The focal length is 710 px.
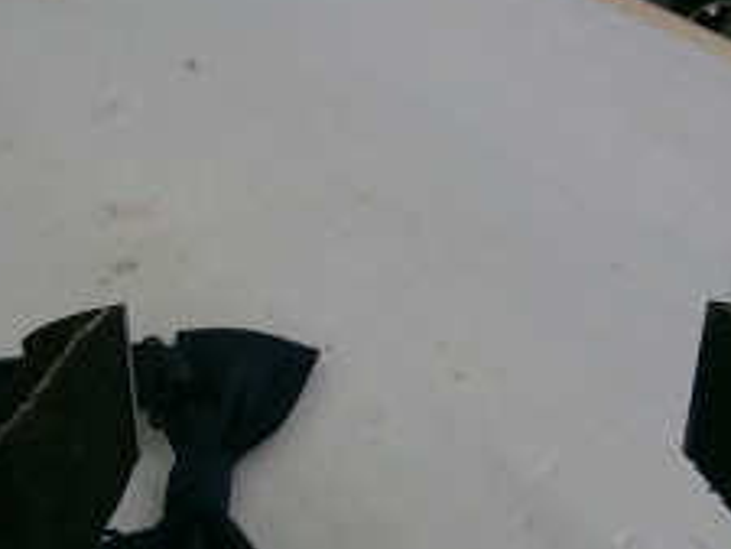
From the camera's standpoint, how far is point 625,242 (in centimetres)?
29.1

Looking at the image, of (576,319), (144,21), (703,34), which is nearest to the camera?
(576,319)

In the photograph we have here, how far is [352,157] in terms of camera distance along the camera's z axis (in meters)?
0.316

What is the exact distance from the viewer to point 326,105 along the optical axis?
34.5 cm

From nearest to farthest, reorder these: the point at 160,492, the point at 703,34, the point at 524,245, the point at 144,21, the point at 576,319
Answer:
the point at 160,492
the point at 576,319
the point at 524,245
the point at 144,21
the point at 703,34

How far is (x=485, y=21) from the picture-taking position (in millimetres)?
418

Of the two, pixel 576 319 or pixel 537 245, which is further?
pixel 537 245

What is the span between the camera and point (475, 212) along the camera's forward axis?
0.297m

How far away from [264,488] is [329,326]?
0.215 ft

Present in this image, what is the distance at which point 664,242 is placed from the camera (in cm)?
29.3

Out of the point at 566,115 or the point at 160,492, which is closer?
the point at 160,492

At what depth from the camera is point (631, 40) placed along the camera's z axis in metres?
0.413

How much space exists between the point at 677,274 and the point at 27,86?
0.996 feet

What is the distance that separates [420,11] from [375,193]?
0.563 ft

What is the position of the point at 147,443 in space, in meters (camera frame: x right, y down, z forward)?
(-0.066, 0.051, 0.209)

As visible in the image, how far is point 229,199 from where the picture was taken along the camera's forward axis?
0.951ft

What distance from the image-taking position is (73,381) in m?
0.080

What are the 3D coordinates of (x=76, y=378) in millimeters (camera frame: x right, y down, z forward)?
(-34, 12, 80)

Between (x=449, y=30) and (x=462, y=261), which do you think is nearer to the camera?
(x=462, y=261)

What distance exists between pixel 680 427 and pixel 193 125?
9.30 inches

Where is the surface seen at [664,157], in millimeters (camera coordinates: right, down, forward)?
(138, -54, 336)

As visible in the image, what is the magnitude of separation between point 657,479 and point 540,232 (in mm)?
111

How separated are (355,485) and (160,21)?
29.4 centimetres
